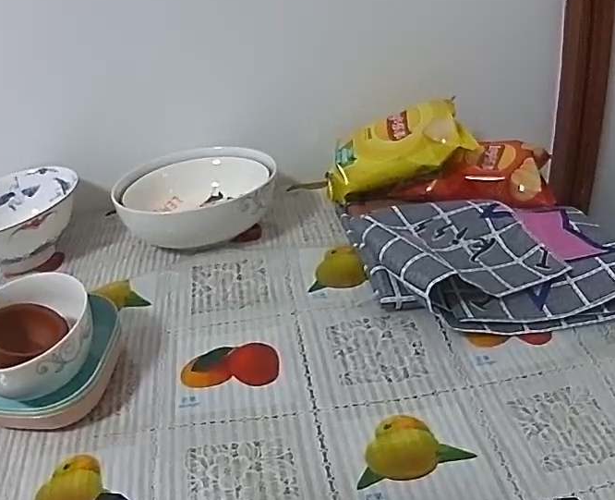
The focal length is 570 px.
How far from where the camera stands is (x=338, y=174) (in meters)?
0.672

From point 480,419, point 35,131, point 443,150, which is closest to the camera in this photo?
point 480,419

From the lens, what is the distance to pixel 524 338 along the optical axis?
1.541 ft

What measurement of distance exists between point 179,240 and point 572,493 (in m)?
0.452

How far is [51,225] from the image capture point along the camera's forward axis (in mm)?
610

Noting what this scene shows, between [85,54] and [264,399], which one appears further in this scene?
[85,54]

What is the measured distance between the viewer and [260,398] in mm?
432

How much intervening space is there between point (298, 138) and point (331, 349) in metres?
0.371

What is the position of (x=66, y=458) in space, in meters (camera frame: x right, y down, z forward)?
(-0.187, 0.151, 0.385)

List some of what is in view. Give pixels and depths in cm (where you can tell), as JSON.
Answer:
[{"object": "grey checked cloth", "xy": [500, 275], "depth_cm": 50.9}, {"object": "blue-patterned bowl", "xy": [12, 211]}, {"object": "wide white bowl", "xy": [195, 206]}, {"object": "small brown bowl", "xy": [24, 333], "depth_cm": 43.6}]

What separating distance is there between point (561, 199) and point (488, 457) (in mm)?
575

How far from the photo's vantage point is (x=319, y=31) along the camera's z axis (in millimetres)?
698

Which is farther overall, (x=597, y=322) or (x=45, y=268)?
(x=45, y=268)

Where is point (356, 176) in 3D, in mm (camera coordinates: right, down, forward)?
(57, -87, 666)

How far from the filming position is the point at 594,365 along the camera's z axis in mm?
435

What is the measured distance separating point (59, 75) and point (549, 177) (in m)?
0.720

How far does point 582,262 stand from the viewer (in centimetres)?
51.5

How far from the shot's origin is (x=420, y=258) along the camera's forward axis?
478 mm
